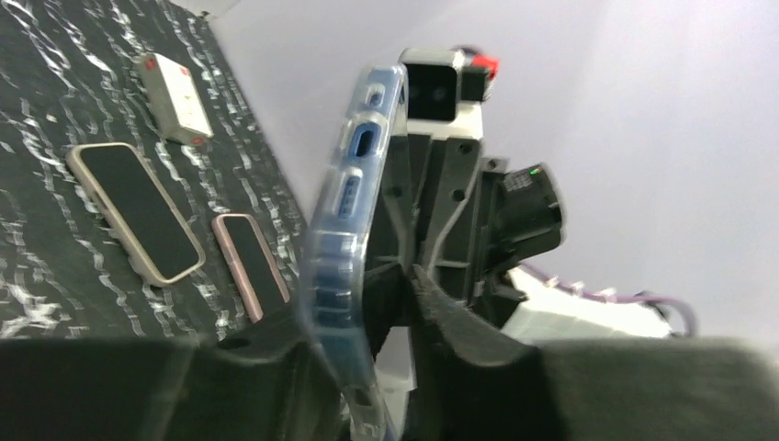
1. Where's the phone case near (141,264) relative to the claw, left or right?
left
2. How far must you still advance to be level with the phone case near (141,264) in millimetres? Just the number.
126
